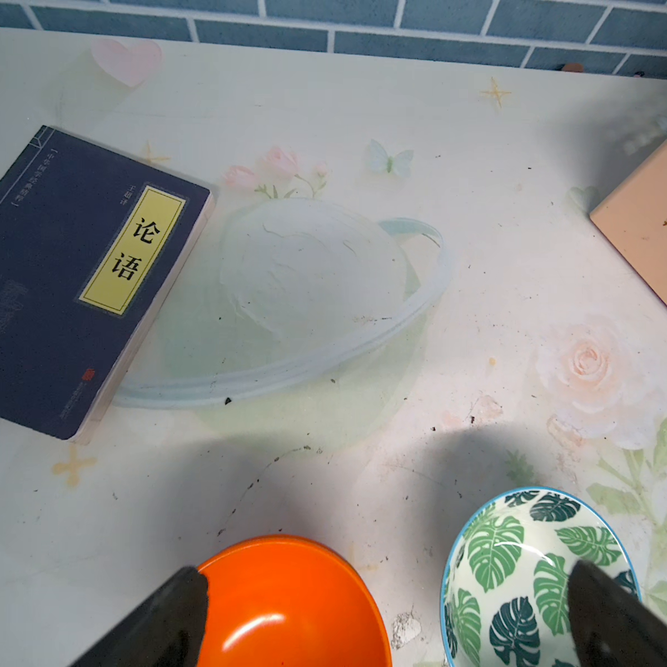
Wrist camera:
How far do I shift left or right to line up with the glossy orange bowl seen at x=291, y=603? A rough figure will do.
To be in line with the glossy orange bowl seen at x=291, y=603, the fingertips should slide 0.05 m to the left.
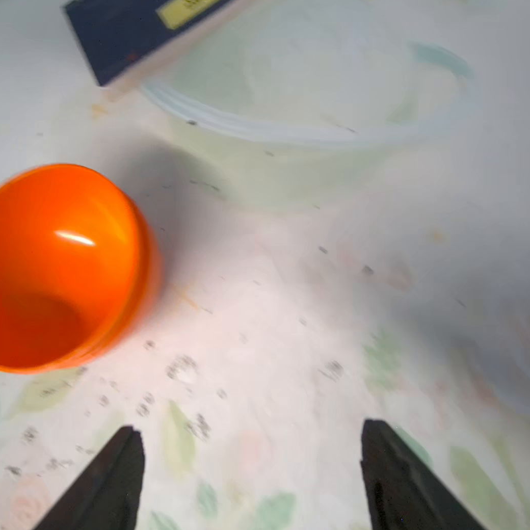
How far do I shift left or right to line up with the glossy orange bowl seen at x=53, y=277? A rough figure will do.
To be in line with the glossy orange bowl seen at x=53, y=277, the fingertips should slide 0.14 m to the left.
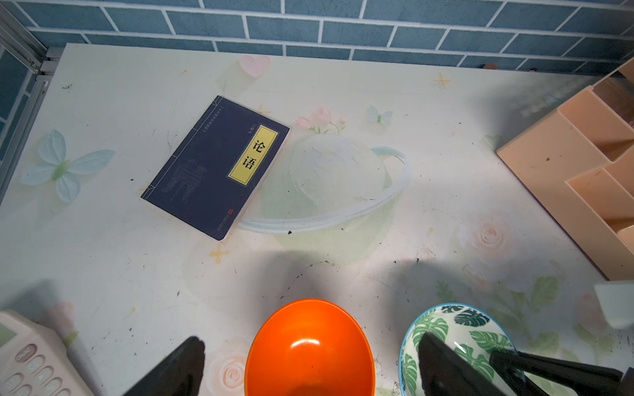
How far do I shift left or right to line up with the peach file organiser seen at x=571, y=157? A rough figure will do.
To be in line with the peach file organiser seen at x=571, y=157, the fingertips should slide 0.33 m to the right.
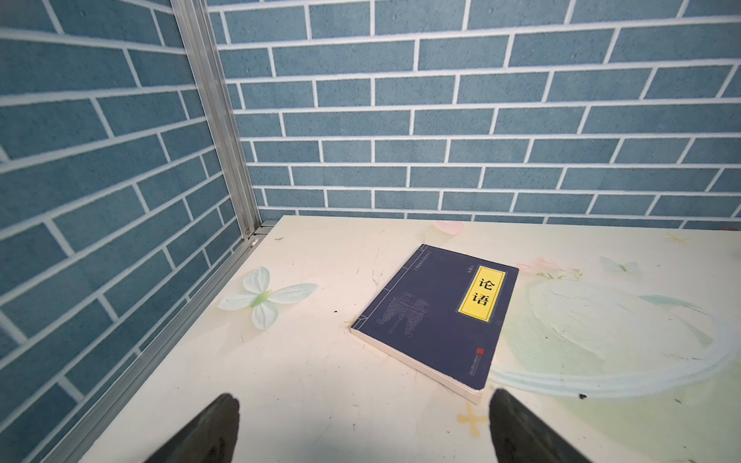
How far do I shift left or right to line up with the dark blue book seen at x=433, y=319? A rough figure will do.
To be in line with the dark blue book seen at x=433, y=319, the fingertips should slide 0.07 m to the right.
